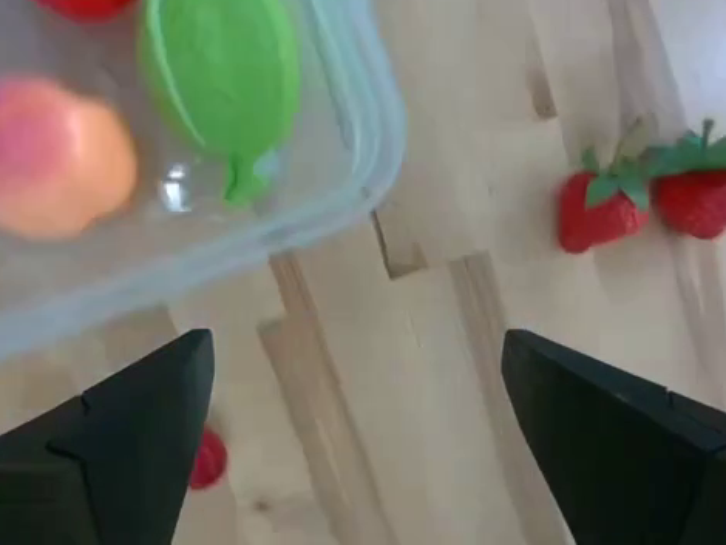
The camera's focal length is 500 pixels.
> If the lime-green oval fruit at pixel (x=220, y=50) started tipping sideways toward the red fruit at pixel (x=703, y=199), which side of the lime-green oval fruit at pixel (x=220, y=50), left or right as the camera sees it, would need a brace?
Right.
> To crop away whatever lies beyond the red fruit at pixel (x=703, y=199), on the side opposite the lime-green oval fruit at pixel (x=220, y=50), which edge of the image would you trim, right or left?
Right.
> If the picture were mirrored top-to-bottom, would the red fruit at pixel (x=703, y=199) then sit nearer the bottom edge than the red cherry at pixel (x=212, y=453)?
Yes.
